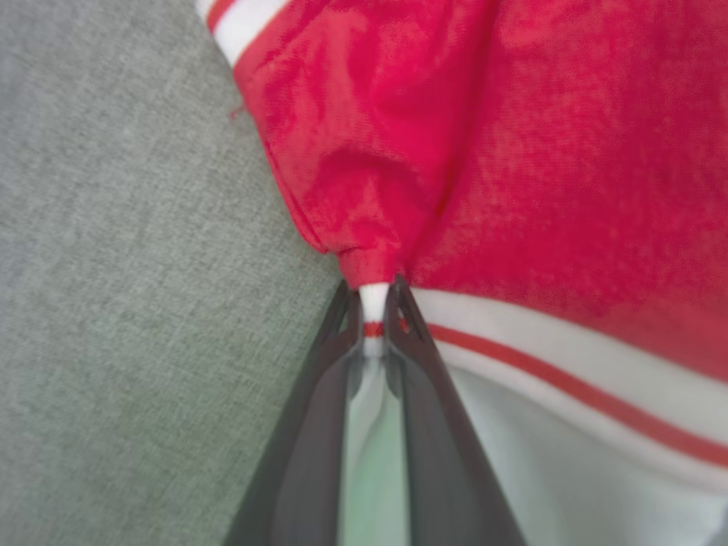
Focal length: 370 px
What's the z-distance of pixel (61, 183) from the camera (meters)? Round it.
Answer: 0.08 m.
How far back from the lens is pixel (416, 118) (meters)? Round it.
Answer: 0.09 m.
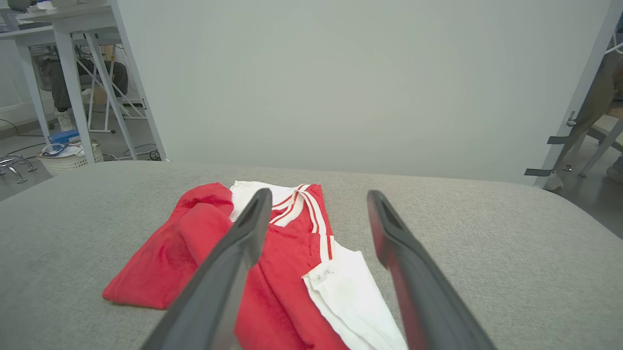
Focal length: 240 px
What's the z-distance of pixel (543, 96) from the camera (meters)? Round it.
Answer: 0.54 m.
How far back from the lens is pixel (493, 104) (meters)? Round it.
Answer: 0.57 m.
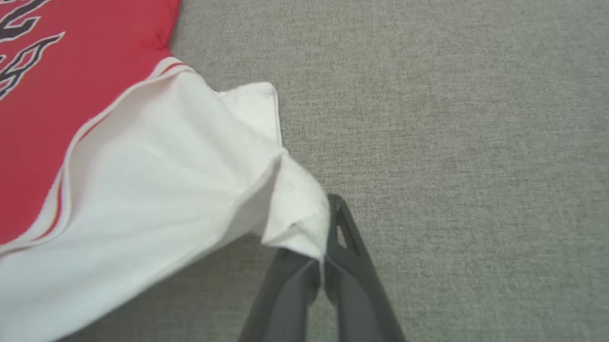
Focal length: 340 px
What's the z-distance of pixel (539, 241) from the camera (meters)? Round it.
Answer: 0.12 m.
How far back from the lens is pixel (430, 77) (meters)? Round it.
Answer: 0.16 m.
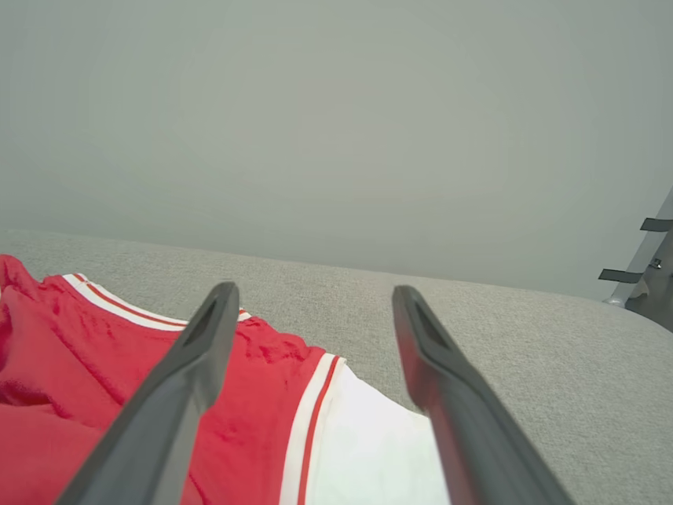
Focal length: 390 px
What's the z-distance of pixel (581, 345) from the camera (meters)? Round it.
Answer: 0.34 m.
How far back from the lens is pixel (552, 370) (meters)? Round it.
Answer: 0.31 m.
